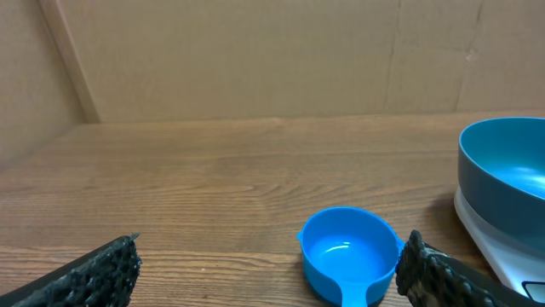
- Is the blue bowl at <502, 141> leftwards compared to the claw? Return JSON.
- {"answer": false}
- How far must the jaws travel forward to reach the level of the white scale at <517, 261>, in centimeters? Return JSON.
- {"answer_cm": 10.8}
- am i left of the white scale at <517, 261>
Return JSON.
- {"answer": true}
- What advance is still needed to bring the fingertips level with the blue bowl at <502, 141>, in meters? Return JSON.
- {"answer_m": 0.225}
